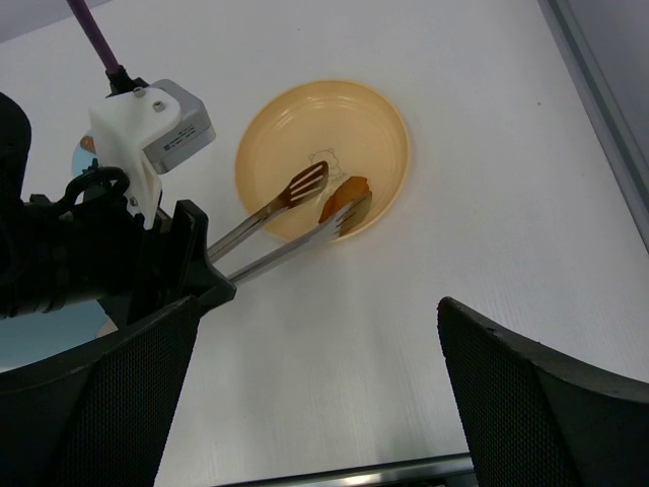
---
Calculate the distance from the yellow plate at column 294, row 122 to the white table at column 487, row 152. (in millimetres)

221 mm

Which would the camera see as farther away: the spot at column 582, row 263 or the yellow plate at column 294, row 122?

the yellow plate at column 294, row 122

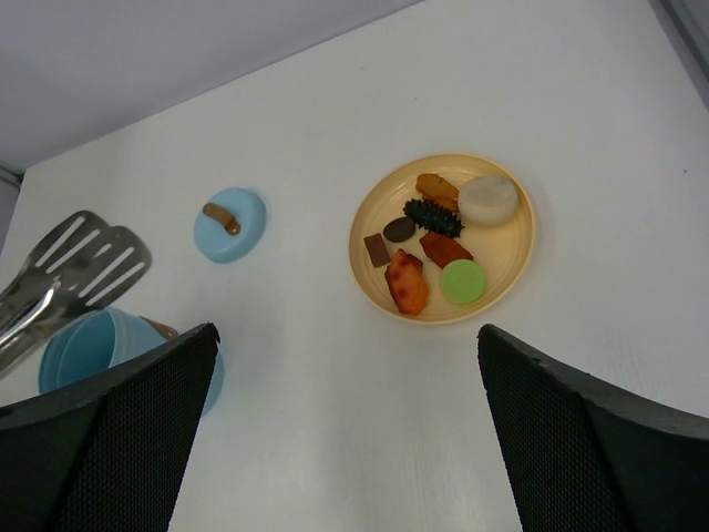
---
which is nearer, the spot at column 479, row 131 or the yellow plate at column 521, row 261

the yellow plate at column 521, row 261

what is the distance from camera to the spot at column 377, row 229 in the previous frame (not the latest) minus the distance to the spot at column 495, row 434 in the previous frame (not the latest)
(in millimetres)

325 mm

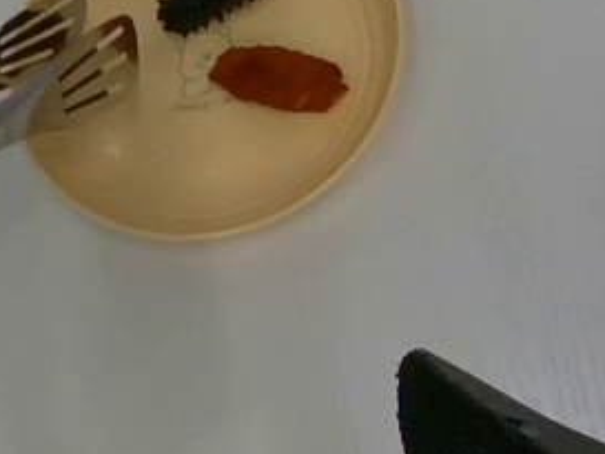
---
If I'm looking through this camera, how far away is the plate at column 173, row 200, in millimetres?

434 mm

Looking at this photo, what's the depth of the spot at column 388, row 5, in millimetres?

435 mm

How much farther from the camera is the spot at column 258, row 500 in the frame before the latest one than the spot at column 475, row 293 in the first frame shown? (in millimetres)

67 mm

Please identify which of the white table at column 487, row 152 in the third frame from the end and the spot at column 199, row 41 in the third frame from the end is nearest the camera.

the white table at column 487, row 152 in the third frame from the end

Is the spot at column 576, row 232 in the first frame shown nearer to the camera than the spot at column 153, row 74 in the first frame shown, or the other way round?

the spot at column 576, row 232 in the first frame shown

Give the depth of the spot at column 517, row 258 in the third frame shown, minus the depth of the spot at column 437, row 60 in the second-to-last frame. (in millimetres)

-169 mm

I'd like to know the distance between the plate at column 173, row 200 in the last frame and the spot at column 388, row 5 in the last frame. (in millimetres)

141 mm

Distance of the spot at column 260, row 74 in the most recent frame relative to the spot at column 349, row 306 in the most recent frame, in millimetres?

122 mm

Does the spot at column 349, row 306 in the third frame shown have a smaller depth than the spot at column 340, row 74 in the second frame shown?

yes

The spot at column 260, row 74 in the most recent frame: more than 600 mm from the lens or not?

no

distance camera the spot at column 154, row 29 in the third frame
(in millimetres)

461 mm

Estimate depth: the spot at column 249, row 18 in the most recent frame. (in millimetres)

457 mm

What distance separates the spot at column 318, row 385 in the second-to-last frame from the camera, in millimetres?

474 mm

